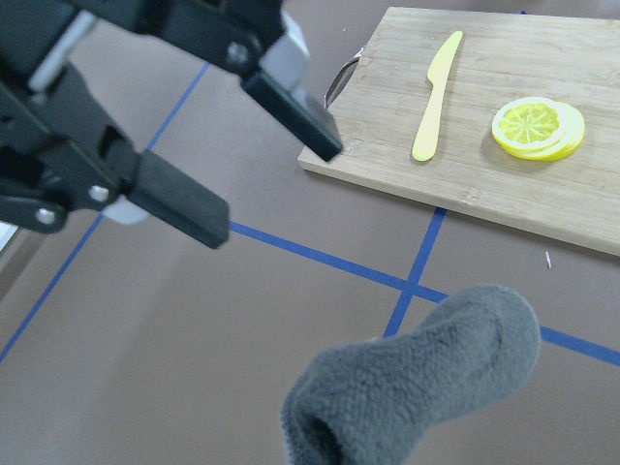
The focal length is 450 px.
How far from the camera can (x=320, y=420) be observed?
0.14 metres

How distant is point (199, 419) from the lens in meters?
0.40

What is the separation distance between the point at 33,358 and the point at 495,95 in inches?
22.09

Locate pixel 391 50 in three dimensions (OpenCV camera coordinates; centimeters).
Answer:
(9.3, -20.7, 51.5)

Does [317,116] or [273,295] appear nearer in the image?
[317,116]

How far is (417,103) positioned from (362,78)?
0.258 feet

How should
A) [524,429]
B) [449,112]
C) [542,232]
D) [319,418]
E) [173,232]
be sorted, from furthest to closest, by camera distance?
[173,232] > [449,112] > [542,232] > [524,429] > [319,418]

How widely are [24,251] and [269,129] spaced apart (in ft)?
1.19

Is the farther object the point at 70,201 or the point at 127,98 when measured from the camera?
the point at 127,98

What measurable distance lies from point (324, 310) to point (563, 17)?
38.3 centimetres

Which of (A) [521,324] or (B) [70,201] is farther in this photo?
(A) [521,324]

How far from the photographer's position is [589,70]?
1.362 ft

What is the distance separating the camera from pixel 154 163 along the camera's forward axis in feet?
0.52

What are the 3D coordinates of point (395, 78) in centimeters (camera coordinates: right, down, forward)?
(9.3, -16.7, 49.2)

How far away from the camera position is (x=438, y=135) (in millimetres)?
437

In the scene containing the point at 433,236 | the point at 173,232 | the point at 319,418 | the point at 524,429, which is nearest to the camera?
the point at 319,418

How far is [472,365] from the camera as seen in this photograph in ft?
0.54

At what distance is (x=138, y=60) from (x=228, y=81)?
0.681 feet

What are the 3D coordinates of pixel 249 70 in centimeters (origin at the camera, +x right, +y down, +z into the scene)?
(-1.9, -5.0, 13.9)

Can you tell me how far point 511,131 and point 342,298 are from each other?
0.685 feet

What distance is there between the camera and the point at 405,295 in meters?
0.39

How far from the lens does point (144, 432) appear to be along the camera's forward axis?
40.7cm

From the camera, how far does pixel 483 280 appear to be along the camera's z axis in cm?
37.0
